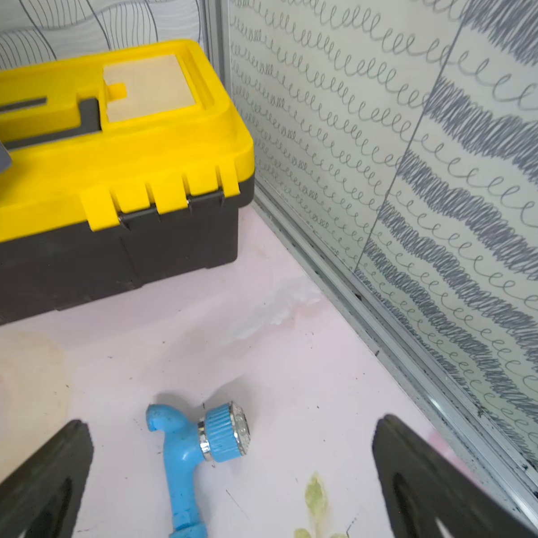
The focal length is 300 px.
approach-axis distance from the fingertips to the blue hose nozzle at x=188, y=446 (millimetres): 88
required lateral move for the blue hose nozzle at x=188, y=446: left
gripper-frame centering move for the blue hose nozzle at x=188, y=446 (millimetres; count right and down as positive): -32, 135
